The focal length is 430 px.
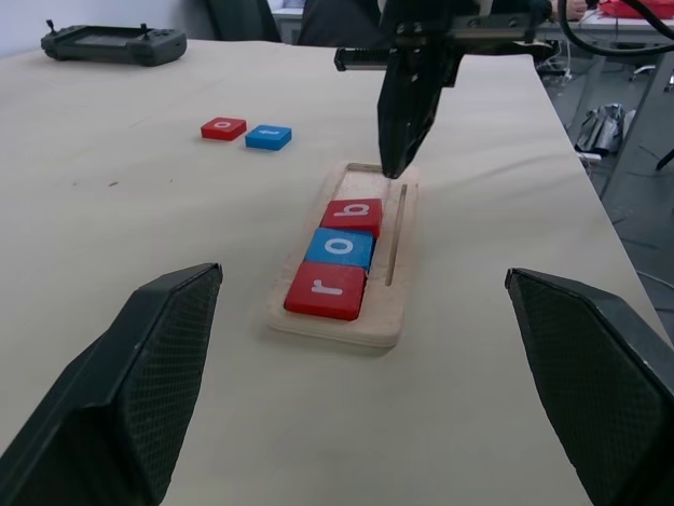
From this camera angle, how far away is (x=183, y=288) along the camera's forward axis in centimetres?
7.9

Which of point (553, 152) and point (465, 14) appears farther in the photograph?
point (553, 152)

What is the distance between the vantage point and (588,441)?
7.0 centimetres

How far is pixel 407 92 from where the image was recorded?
220 millimetres

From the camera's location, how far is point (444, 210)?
0.915ft

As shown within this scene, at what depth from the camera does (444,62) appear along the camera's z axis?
22.0 cm

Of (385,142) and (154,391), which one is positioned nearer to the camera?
(154,391)

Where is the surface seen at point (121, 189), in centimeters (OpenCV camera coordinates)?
(-15.6, -4.6, 30.6)

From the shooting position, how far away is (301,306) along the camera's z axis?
0.632ft

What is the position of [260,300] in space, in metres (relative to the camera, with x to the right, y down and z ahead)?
(-0.038, 0.023, 0.211)

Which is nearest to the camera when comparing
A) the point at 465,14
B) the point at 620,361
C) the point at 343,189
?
the point at 620,361

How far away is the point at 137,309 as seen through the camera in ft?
0.235

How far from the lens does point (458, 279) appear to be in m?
0.223

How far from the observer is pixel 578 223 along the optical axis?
26.9cm

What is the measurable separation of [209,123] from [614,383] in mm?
390

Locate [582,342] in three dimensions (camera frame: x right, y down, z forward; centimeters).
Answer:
(4.2, 1.5, 7.3)

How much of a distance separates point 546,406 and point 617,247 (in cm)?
20.8

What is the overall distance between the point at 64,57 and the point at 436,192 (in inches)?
26.04

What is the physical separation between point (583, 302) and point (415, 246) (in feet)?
0.561

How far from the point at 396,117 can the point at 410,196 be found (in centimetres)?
7.6

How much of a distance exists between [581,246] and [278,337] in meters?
0.184

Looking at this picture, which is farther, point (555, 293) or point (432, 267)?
point (432, 267)

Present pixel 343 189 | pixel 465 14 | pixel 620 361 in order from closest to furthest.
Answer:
pixel 620 361, pixel 465 14, pixel 343 189
